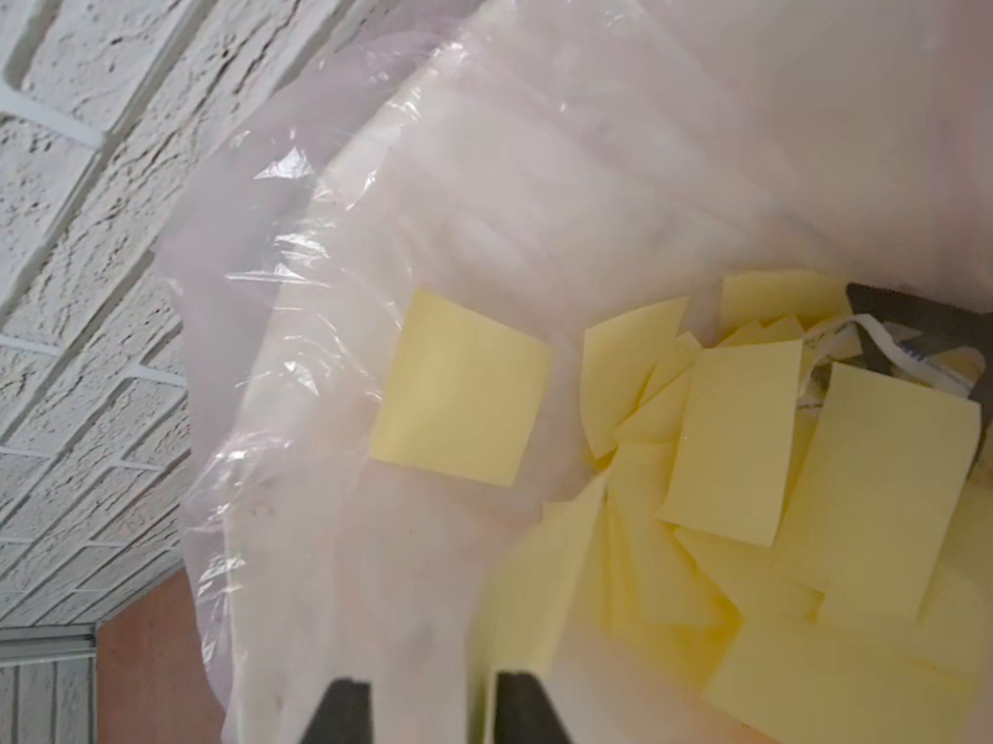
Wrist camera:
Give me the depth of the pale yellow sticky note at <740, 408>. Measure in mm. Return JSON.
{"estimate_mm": 280}
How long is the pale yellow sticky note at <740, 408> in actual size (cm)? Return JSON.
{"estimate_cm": 7.6}
